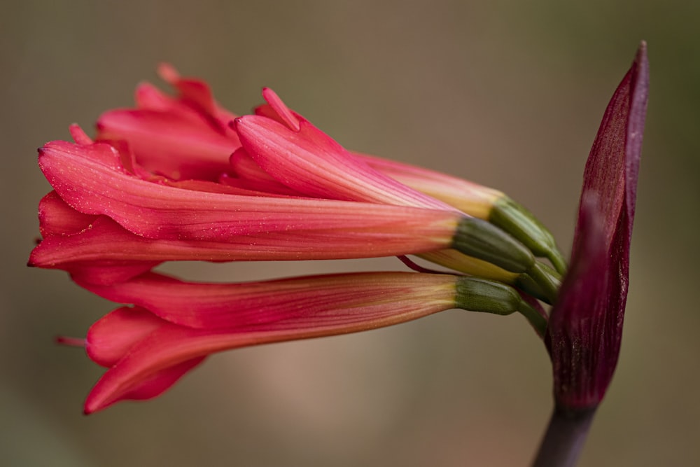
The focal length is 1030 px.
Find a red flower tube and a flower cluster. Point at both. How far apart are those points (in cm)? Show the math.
Red flower tube: pixel (260, 318), depth ≈ 9.7 cm
Flower cluster: pixel (264, 216), depth ≈ 9.2 cm
Gap in the image plane ≈ 1.0 cm
Depth gap = 9.7 - 9.2 = 0.5 cm
Total distance = √(gap in the image plane² + depth gap²) = √(1.0² + 0.5²) = 1.1 cm
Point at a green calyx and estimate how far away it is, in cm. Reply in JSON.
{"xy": [505, 255], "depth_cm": 9.4}
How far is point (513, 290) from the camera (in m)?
0.097
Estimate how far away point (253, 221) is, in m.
0.093
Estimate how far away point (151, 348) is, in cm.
9.8
